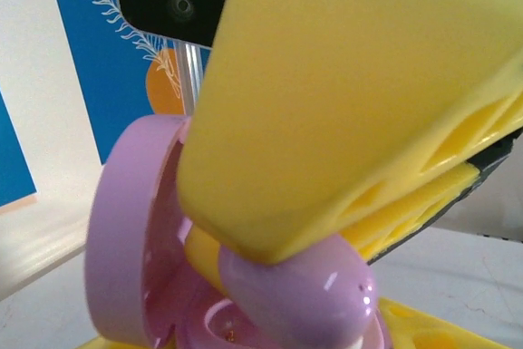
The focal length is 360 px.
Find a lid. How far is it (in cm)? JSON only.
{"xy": [142, 281], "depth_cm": 4.9}
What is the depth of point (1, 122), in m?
0.515
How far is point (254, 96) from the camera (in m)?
0.036
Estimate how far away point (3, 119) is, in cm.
51.6
